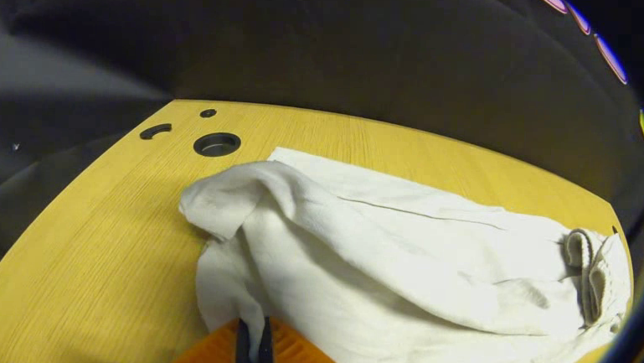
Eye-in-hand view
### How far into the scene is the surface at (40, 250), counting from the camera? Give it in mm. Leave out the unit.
124

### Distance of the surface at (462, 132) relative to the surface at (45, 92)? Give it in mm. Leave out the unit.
677

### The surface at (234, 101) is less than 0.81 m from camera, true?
yes

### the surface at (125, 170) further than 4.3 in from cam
yes

